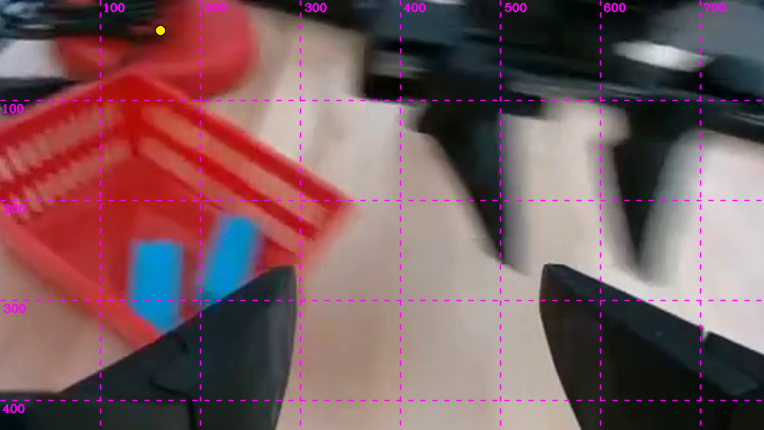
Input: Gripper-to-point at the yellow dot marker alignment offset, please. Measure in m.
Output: 0.152 m left, 0.034 m up
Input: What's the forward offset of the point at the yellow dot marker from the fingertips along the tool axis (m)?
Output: 0.280 m
